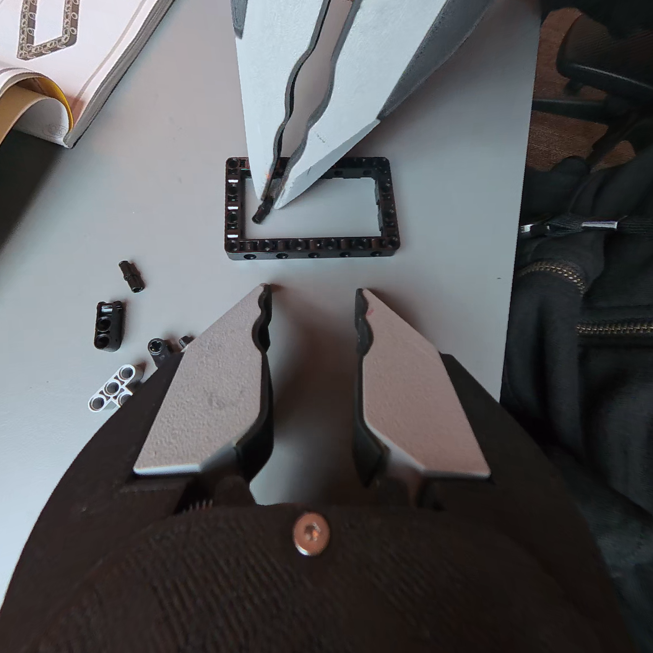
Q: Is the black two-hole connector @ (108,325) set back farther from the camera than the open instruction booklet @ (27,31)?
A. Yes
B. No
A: B. No
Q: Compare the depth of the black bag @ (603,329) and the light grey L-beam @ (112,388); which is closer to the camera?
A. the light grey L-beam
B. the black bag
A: A. the light grey L-beam
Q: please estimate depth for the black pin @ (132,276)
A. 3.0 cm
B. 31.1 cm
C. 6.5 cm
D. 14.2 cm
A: D. 14.2 cm
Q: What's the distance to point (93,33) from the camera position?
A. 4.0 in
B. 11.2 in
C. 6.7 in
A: C. 6.7 in
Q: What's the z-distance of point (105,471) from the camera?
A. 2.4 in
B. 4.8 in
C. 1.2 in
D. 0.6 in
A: A. 2.4 in
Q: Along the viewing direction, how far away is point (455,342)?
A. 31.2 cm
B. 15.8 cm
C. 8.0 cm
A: B. 15.8 cm
